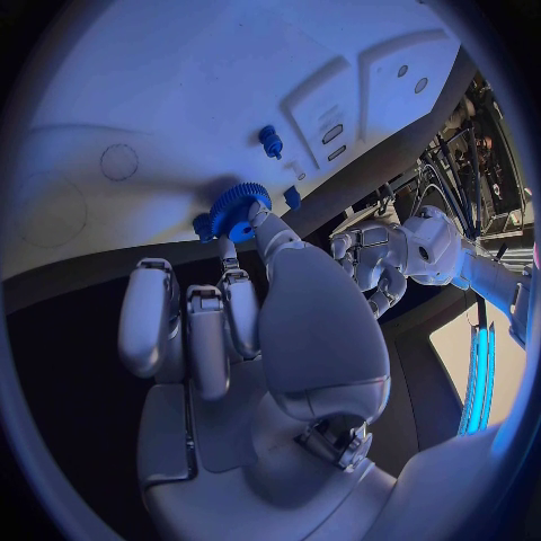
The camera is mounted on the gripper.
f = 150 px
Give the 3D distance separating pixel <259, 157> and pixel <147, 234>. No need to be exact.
13 cm

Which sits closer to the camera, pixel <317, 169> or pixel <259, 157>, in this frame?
pixel <259, 157>

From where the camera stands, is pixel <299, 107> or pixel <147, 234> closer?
pixel <299, 107>

